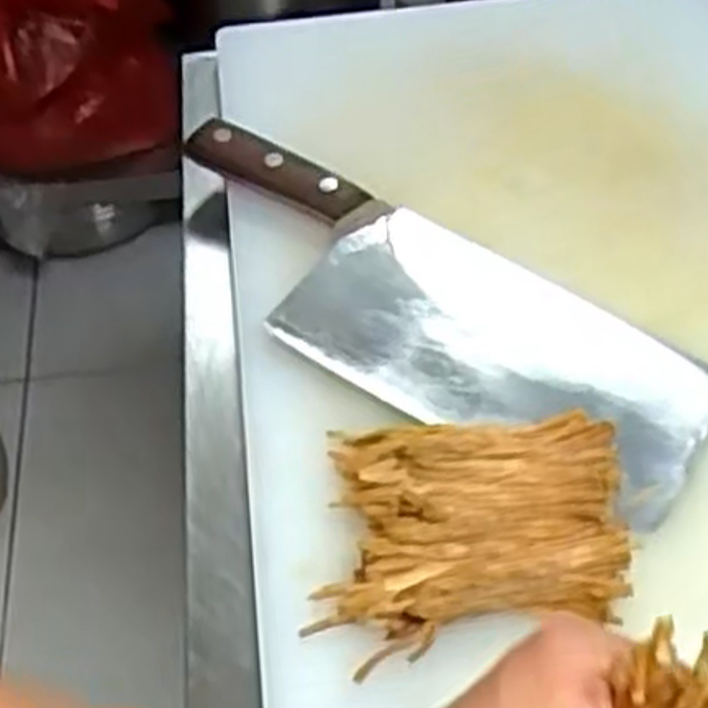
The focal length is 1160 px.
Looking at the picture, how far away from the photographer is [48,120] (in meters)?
1.557

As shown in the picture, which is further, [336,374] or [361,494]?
[336,374]

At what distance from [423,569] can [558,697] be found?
0.225 meters

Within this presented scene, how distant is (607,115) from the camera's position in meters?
0.708

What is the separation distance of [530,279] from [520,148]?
12.7 centimetres

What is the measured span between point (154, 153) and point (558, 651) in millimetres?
1424

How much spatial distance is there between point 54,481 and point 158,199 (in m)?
0.419

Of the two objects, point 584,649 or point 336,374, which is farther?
point 336,374

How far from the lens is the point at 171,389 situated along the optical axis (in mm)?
1625

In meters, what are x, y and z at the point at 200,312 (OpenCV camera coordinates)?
(-0.089, -0.025, 0.695)

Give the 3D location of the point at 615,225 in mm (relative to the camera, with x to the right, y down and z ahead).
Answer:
(150, -74, 651)

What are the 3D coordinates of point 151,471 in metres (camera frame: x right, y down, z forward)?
(-0.275, 0.160, 1.633)

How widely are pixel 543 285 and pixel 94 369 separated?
112.6cm

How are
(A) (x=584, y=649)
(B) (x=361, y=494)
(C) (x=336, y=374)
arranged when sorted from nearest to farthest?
(A) (x=584, y=649) → (B) (x=361, y=494) → (C) (x=336, y=374)

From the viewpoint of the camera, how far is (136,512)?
1.632 metres

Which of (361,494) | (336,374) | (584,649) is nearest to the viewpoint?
(584,649)

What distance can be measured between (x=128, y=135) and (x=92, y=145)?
0.168 feet

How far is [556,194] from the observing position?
0.682 meters

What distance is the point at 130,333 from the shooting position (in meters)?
1.670

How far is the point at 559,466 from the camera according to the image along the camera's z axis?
0.536 metres

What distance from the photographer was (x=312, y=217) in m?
0.665

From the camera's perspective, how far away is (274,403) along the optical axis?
60.4cm
